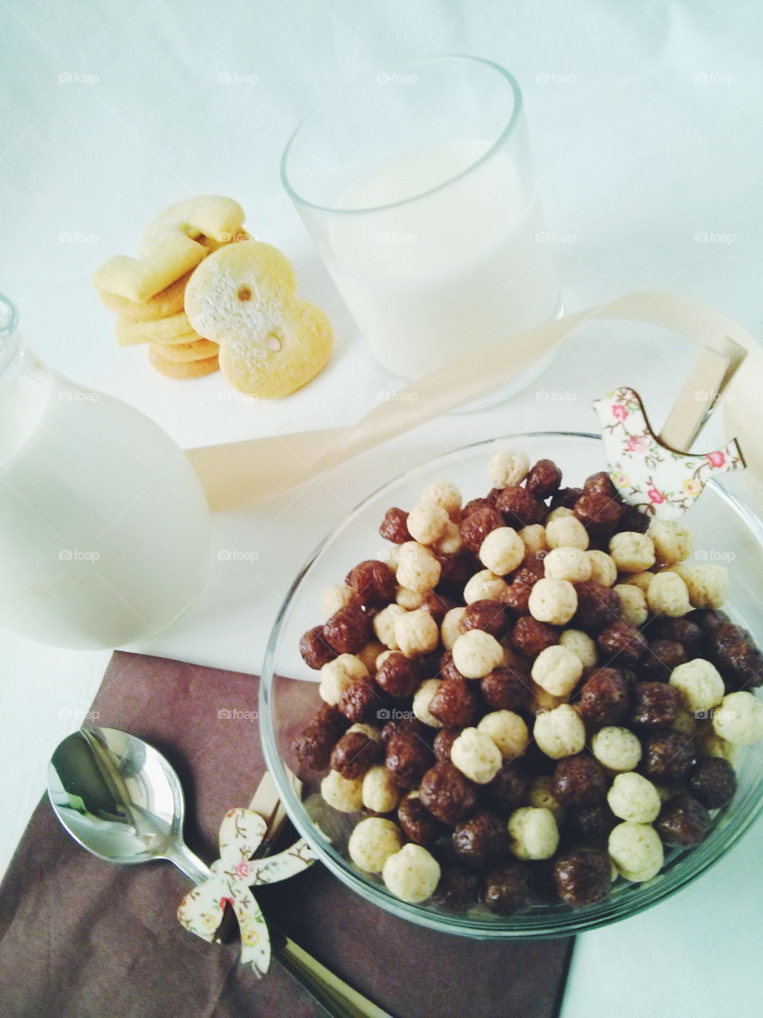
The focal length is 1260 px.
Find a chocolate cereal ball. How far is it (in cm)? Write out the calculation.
Position in the image: (319, 738)
Edges: (304, 767), (336, 708)
Size in the image = sqrt((336 - 304)^2 + (767 - 708)^2) = 67 px
Physical size ≈ 1.6 cm
Depth = focal length * physical size / size in the image = 1260 * 1.6 / 67 = 30.1 cm
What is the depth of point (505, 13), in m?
0.464
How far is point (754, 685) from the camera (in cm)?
28.3
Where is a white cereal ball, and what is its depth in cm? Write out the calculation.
Position in the image: (411, 873)
Edges: (408, 844), (415, 904)
Size in the image = sqrt((415 - 408)^2 + (904 - 844)^2) = 60 px
Physical size ≈ 1.3 cm
Depth = focal length * physical size / size in the image = 1260 * 1.3 / 60 = 27.3 cm
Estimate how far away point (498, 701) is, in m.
0.285
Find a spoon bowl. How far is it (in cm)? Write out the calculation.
Position in the image: (121, 799)
Edges: (60, 744), (204, 879)
Size in the image = sqrt((204 - 60)^2 + (879 - 744)^2) = 197 px
Physical size ≈ 5.0 cm
Depth = focal length * physical size / size in the image = 1260 * 5.0 / 197 = 32.0 cm
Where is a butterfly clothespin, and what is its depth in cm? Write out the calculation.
Position in the image: (239, 884)
Edges: (211, 942), (261, 817)
Size in the image = sqrt((261 - 211)^2 + (942 - 817)^2) = 135 px
Physical size ≈ 3.2 cm
Depth = focal length * physical size / size in the image = 1260 * 3.2 / 135 = 29.9 cm
